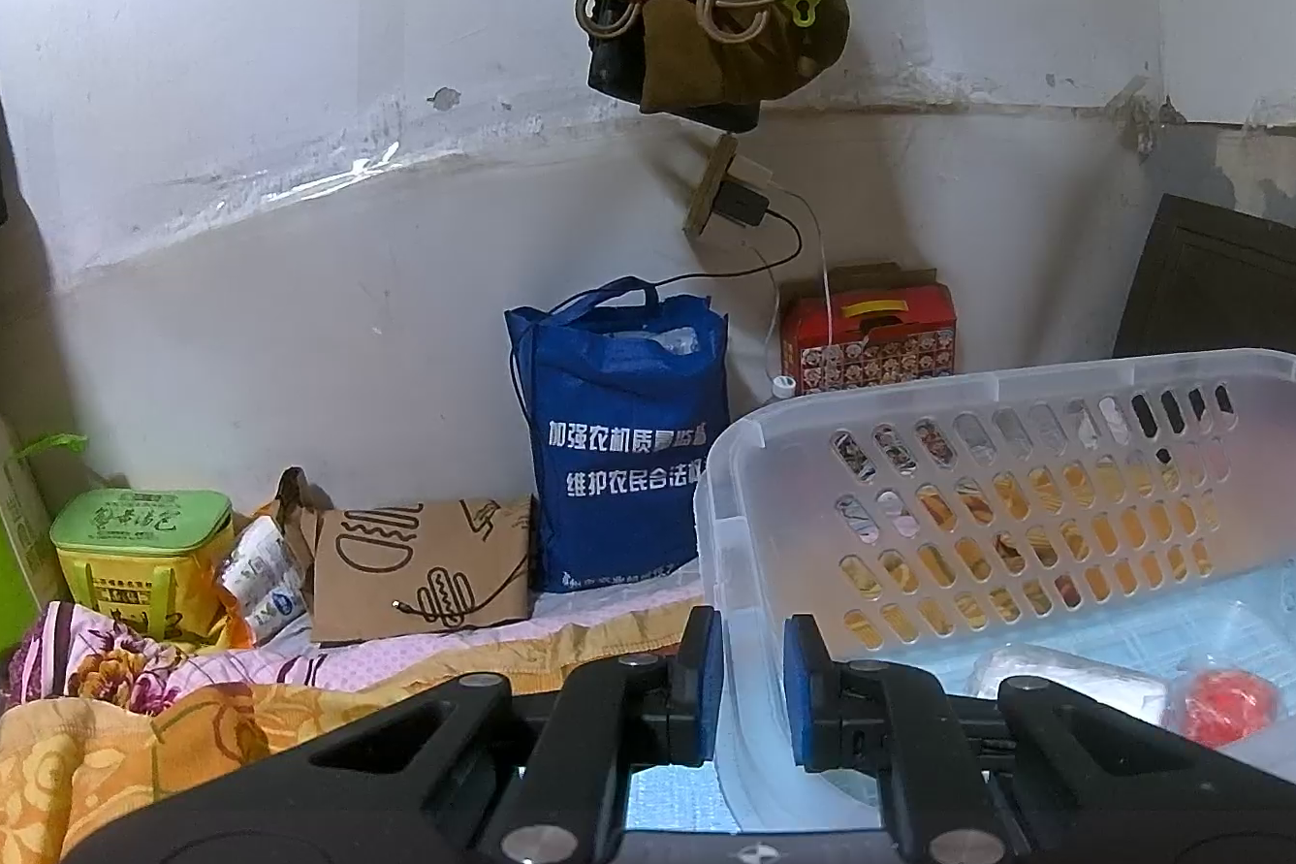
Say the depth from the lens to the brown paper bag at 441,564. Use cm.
That's 87.6 cm.
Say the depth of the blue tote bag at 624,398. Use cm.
That's 82.1 cm.
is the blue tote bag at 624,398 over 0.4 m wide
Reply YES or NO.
NO
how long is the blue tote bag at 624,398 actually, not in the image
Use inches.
I make the blue tote bag at 624,398 about 14.9 in.
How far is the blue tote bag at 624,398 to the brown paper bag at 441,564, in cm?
I'd say 33.6 cm.
